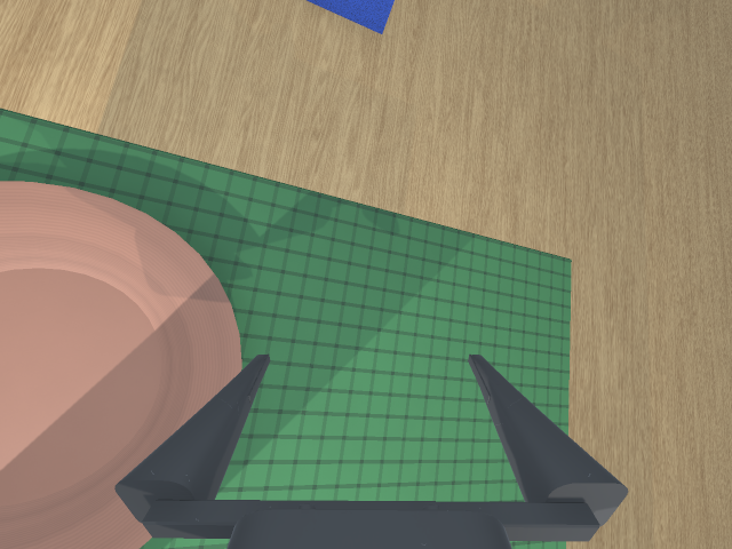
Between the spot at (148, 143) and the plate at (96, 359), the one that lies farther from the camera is the spot at (148, 143).
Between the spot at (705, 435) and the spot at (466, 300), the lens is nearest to the spot at (466, 300).
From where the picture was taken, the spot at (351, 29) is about 1.10 m away.
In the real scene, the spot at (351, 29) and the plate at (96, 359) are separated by 1.41 m, point to point.
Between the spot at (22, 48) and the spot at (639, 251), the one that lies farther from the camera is the spot at (639, 251).
